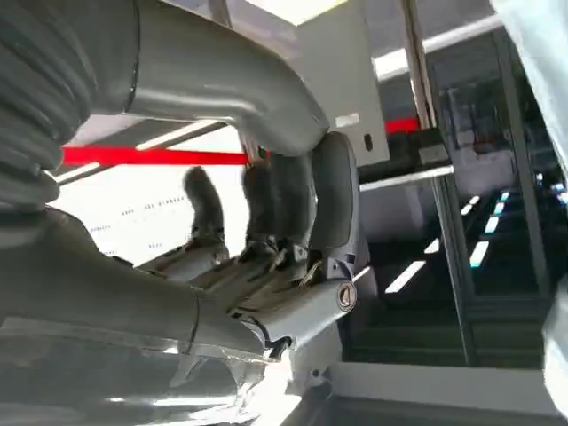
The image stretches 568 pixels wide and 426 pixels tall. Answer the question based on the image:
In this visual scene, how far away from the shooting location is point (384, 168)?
1040 mm

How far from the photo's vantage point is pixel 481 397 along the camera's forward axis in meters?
2.973

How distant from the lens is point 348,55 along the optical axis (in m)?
1.058

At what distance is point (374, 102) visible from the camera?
1.047 m

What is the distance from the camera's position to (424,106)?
1329 millimetres

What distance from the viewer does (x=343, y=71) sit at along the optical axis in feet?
3.502

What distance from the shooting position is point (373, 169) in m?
1.052

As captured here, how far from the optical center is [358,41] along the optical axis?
104.5 cm

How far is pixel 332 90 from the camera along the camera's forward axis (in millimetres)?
1085

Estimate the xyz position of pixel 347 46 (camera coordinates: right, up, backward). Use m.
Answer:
(0.178, 0.463, -1.056)
